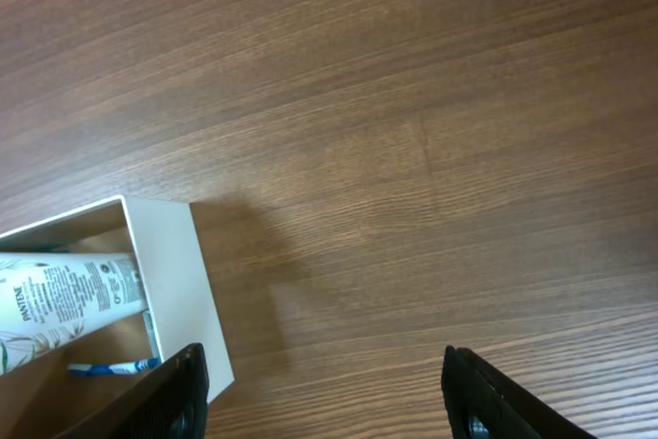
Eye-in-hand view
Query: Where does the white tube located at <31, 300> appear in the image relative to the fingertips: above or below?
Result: Above
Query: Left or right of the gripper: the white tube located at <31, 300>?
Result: Left
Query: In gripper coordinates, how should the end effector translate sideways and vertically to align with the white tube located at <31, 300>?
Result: 0.186 metres left, 0.074 metres down
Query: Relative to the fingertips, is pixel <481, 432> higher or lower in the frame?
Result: Lower
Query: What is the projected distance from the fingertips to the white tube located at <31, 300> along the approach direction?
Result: ~0.124 metres
